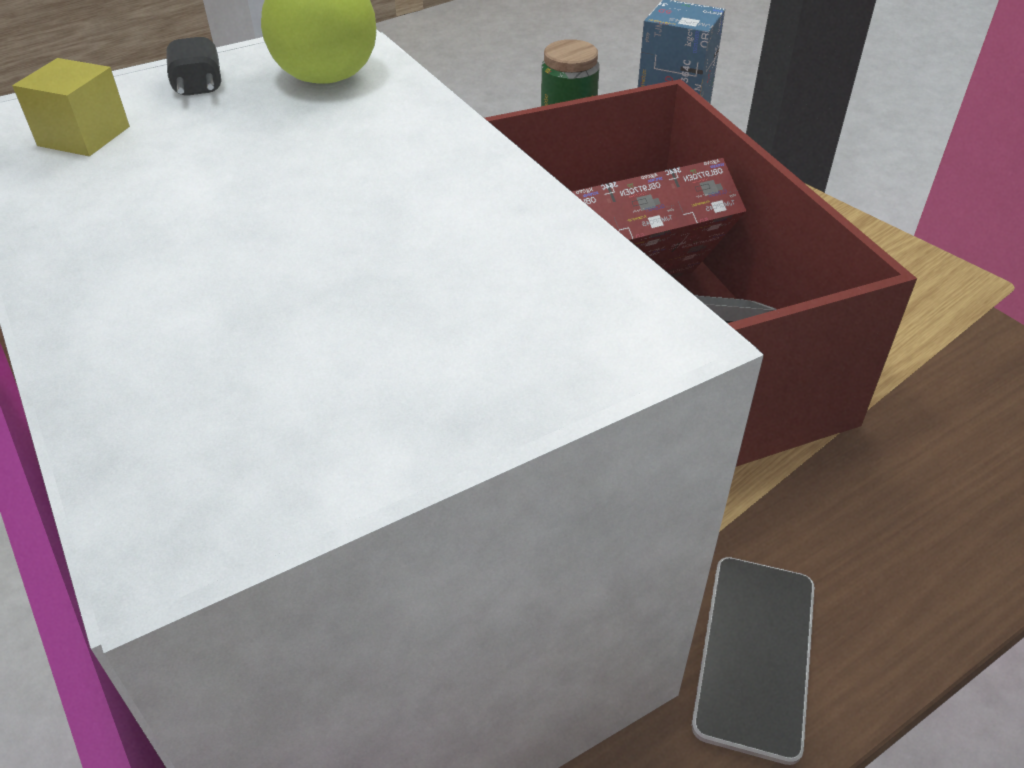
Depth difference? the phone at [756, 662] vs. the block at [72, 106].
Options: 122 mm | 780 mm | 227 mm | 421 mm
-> 122 mm
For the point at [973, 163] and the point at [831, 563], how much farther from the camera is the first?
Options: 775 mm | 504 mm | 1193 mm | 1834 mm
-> 1193 mm
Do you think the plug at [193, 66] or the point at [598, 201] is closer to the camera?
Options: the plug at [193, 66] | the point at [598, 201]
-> the plug at [193, 66]
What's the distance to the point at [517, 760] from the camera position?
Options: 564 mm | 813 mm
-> 564 mm
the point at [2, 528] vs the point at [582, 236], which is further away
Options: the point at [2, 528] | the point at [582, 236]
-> the point at [2, 528]
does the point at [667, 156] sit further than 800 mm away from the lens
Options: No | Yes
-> Yes
